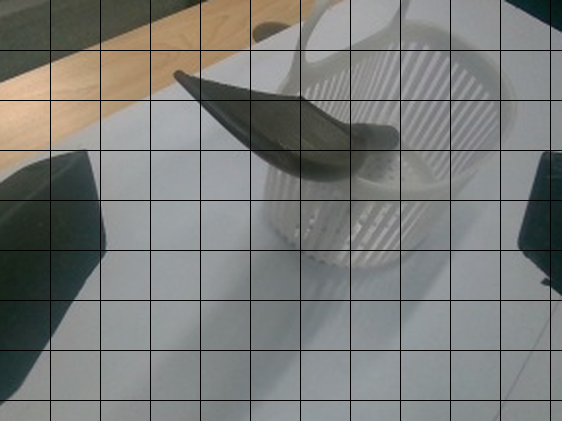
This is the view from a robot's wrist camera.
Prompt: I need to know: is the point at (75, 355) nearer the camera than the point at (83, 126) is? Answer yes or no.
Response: yes

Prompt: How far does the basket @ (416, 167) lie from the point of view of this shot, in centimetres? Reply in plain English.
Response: The depth at the basket @ (416, 167) is 30.2 cm.

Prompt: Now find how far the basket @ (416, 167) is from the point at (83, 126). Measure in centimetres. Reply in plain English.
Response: The 3D distance between the point at (83, 126) and the basket @ (416, 167) comes to 24.6 cm.

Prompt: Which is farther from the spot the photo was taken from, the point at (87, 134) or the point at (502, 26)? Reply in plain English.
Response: Depth comparison of the point at (87, 134) and the point at (502, 26): the farther is the point at (502, 26).

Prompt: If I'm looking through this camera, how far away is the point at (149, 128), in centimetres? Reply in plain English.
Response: The camera is separated from the point at (149, 128) by 29.8 cm.

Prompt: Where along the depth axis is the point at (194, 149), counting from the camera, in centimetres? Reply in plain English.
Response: Relative to the camera, the point at (194, 149) sits at a depth of 29.2 cm.

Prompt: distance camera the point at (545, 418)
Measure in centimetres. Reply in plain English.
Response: The z-distance from the camera to the point at (545, 418) is 22.3 cm.

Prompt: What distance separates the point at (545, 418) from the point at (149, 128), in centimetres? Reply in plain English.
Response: The distance of the point at (545, 418) from the point at (149, 128) is about 29.6 cm.

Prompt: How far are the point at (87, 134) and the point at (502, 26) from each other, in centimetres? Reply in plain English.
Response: In the real scene, the point at (87, 134) and the point at (502, 26) are separated by 42.5 cm, point to point.

